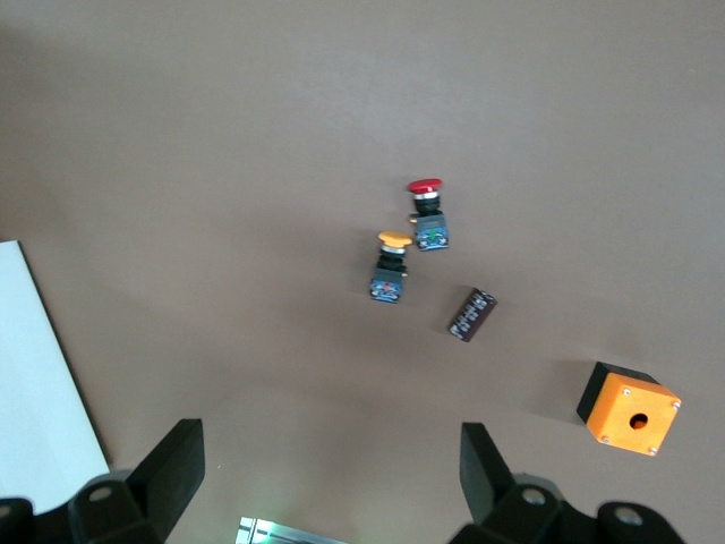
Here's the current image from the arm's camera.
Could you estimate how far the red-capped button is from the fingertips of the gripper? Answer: Approx. 367 mm.
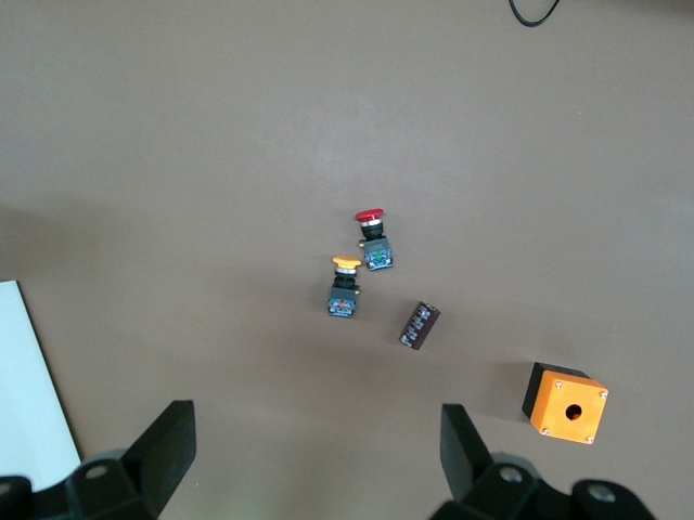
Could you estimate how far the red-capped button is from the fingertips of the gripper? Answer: Approx. 406 mm.
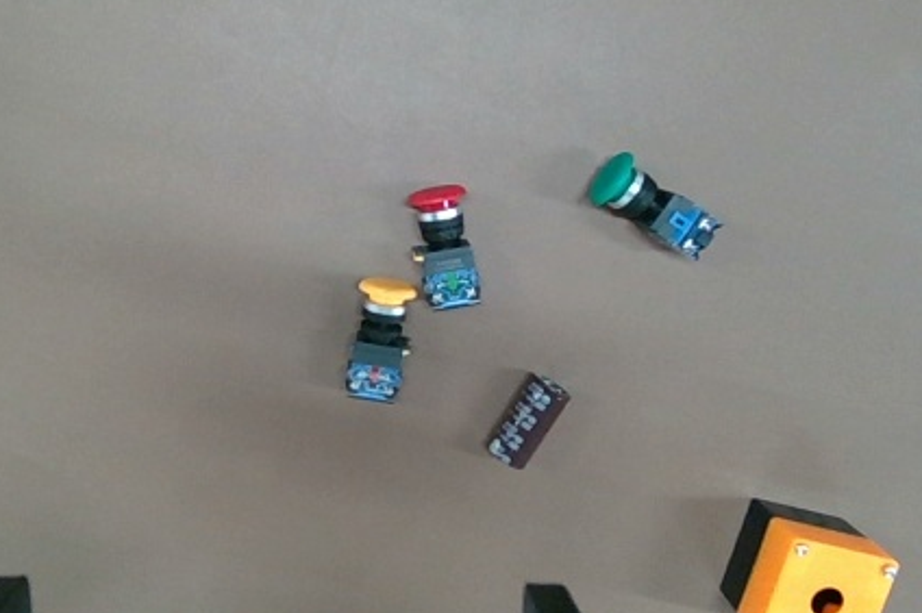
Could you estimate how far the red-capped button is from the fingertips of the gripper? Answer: Approx. 406 mm.
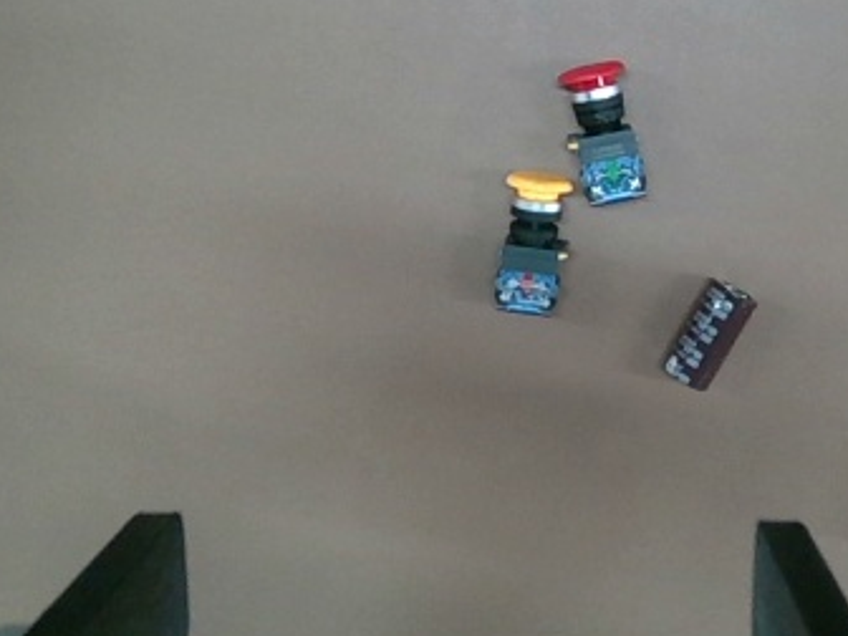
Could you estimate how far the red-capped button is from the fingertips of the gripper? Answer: Approx. 407 mm.
